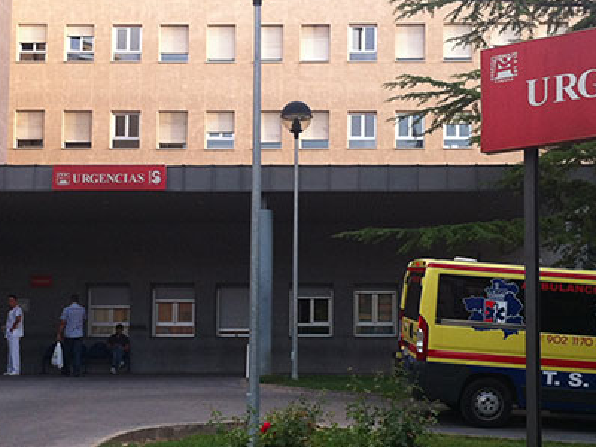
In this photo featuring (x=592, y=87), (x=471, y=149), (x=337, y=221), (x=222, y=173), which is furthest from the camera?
(x=471, y=149)

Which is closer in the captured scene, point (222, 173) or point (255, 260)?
point (255, 260)

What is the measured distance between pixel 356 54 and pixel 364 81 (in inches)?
39.5

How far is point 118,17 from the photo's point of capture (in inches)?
1449

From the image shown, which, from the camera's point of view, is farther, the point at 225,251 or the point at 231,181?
the point at 225,251

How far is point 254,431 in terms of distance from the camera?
907cm

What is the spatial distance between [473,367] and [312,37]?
24.0m

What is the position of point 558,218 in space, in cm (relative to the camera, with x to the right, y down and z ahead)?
(484, -10, 1841)

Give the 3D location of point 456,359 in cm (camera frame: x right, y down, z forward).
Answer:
(223, 192, 1399)

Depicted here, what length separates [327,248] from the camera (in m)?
28.7

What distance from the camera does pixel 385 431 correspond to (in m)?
10.1

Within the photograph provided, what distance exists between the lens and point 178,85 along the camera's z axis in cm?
3649

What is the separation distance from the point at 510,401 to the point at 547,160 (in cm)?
572

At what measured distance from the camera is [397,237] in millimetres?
19296

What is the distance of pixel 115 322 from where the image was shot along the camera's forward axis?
2938 cm

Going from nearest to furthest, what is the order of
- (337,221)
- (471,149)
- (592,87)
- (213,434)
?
(592,87), (213,434), (337,221), (471,149)

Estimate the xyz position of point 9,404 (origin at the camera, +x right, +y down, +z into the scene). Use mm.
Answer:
(-4515, 2841, 16032)

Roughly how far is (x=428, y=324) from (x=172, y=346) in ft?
52.0

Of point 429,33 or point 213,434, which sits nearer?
point 213,434

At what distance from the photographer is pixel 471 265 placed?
14.2m

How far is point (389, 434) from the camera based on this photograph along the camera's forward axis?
10083 mm

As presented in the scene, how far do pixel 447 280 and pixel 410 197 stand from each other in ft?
29.3

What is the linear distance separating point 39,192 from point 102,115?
45.0ft
